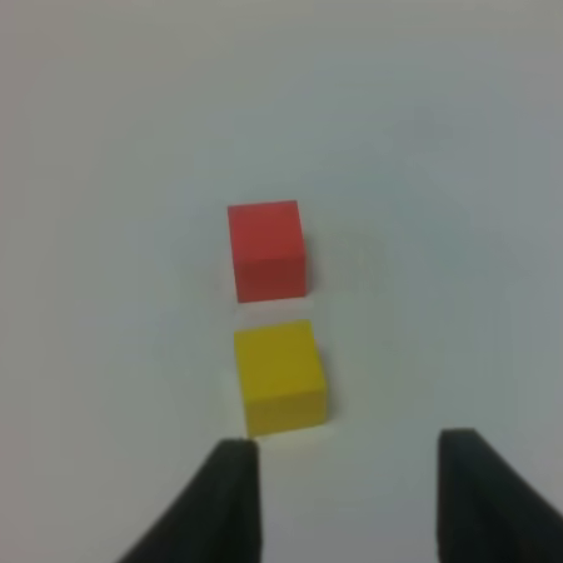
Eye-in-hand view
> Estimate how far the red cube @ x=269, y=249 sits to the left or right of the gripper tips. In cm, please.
Close to 2 centimeters left.
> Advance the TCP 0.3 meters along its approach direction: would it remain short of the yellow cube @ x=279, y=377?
no
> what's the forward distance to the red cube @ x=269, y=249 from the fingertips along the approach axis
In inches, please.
11 inches or so.
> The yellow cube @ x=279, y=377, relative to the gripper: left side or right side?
Should be left.
